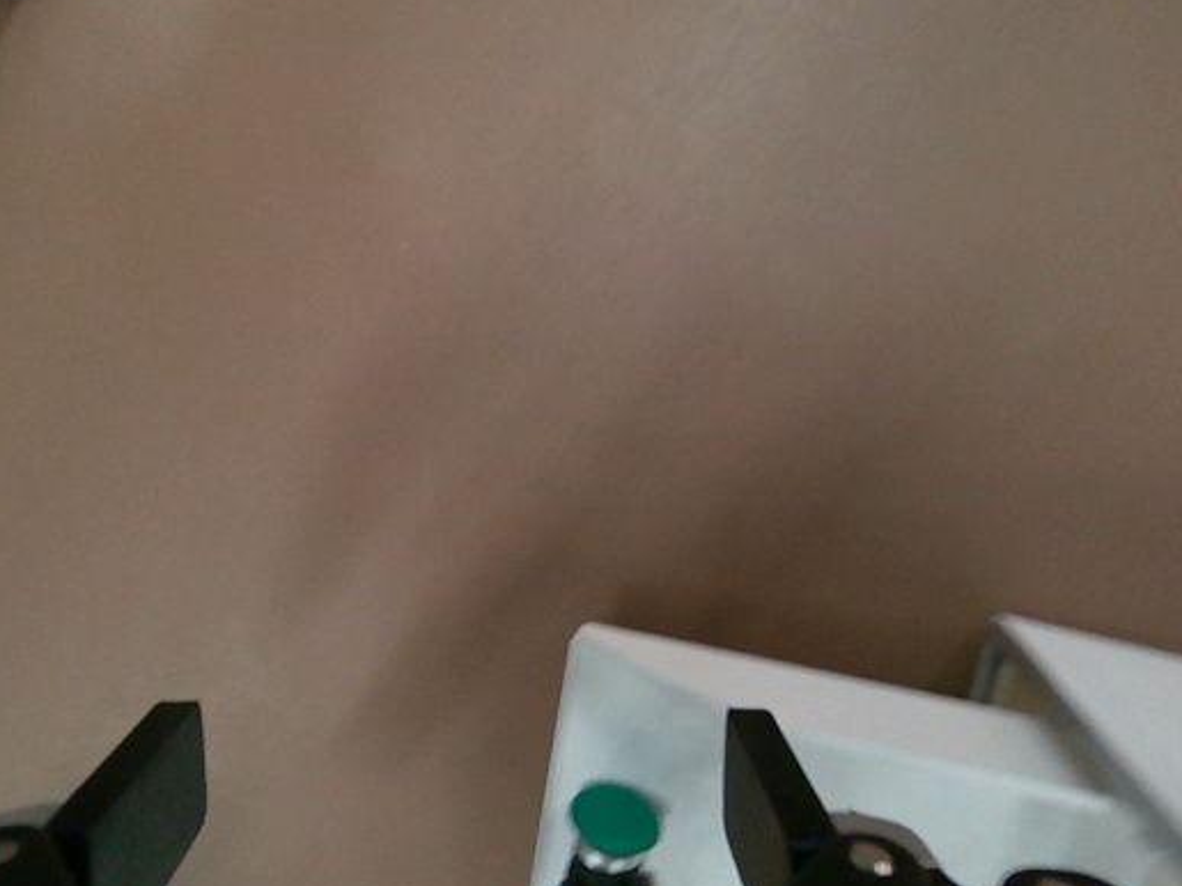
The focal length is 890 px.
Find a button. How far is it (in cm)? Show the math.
Pixel: (611, 836)
Edges: (572, 801), (658, 839)
Apparent size = √((658 - 572)² + (839 - 801)²) = 94 px
Actual size ≈ 3.9 cm
Distance from the camera = focal length · actual size / apparent size = 890 · 3.9 / 94 = 36.9 cm
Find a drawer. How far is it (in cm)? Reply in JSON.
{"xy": [834, 733], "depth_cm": 30.5}
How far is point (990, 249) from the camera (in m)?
0.391
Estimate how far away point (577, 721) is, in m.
0.393
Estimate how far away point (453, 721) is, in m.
0.477
